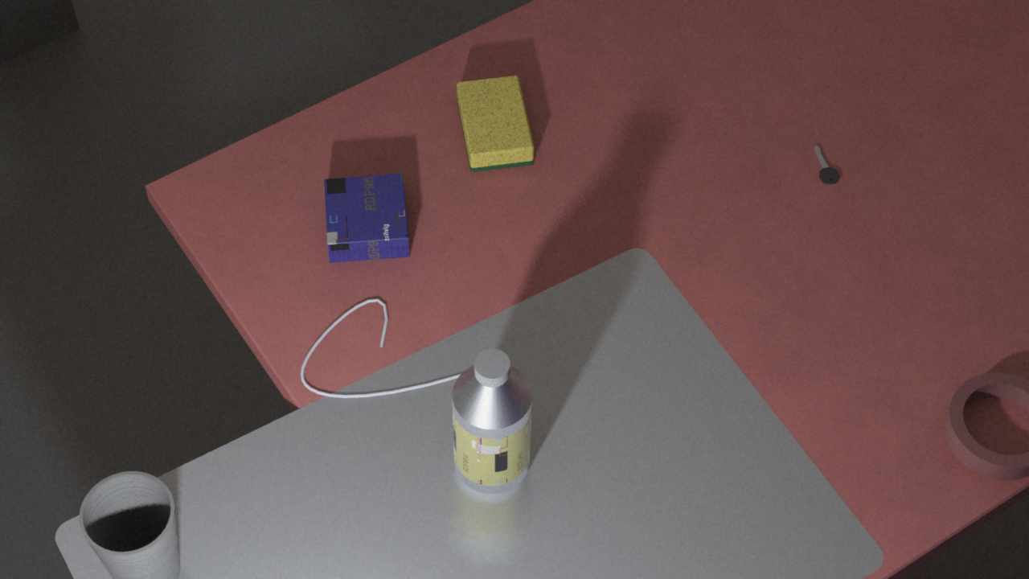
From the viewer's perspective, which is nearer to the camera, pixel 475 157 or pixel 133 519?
pixel 133 519

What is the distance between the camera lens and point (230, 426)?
2676 millimetres

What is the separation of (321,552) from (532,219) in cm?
41.5

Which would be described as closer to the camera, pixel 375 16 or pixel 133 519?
pixel 133 519

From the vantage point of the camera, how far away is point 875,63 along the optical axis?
1909 mm

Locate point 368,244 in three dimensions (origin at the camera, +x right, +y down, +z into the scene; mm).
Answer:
(-142, -43, 1731)

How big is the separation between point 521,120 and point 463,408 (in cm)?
41.3

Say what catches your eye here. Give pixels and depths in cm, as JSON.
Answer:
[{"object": "cup", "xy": [132, 526], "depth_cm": 153.8}, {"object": "box", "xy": [366, 218], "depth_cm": 174.2}]

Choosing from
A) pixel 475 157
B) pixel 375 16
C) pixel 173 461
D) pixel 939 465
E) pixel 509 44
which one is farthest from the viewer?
pixel 375 16

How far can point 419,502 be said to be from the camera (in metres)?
1.600

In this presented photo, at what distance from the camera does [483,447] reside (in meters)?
1.538

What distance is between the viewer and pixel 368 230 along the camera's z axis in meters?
1.734

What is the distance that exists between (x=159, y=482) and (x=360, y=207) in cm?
38.9

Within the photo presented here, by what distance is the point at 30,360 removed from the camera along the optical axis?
107.81 inches

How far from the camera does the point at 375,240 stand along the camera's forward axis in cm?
172.7

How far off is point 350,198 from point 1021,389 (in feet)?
2.182

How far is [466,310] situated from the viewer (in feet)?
5.641

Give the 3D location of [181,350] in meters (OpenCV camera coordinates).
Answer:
(-0.514, 0.094, 2.753)
